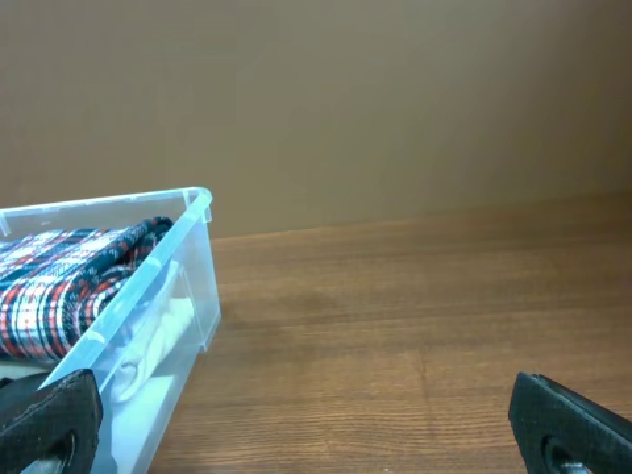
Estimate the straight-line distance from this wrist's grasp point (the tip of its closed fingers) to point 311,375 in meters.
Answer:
0.286

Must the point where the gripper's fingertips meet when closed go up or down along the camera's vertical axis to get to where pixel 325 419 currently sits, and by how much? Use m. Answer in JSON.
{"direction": "down", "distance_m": 0.104}

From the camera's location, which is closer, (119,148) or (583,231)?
(583,231)

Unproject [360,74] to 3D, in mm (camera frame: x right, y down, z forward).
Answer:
(55, -204, 534)

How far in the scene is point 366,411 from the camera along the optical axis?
32.5 centimetres

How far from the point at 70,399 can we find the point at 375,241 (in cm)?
51.0

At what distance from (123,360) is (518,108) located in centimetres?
53.7

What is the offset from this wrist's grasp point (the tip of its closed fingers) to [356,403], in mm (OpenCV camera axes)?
(32, 95, 238)

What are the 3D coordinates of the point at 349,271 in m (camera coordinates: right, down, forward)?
(0.041, 0.042, 0.516)

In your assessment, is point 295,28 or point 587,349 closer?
point 587,349

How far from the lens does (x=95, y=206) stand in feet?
1.423

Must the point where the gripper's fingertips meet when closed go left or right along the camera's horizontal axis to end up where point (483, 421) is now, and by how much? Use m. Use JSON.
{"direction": "right", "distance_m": 0.120}

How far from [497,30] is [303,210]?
335 mm

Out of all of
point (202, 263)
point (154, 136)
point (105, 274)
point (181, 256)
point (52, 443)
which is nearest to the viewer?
point (52, 443)

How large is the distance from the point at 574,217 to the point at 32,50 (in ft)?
2.383

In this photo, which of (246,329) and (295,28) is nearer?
(246,329)

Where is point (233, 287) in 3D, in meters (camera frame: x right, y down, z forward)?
(-0.099, 0.061, 0.516)

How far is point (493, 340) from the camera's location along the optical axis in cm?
37.7

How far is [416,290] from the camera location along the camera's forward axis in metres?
0.462

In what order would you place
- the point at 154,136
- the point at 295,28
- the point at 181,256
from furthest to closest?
1. the point at 154,136
2. the point at 295,28
3. the point at 181,256

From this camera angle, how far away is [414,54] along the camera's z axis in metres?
0.523

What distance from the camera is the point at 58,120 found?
1.858 feet

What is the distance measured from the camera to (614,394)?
30.8 centimetres

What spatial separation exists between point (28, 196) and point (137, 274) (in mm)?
461

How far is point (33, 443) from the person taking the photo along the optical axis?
0.072 meters

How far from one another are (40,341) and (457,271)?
1.312ft

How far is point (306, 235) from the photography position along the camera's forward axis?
24.64 inches
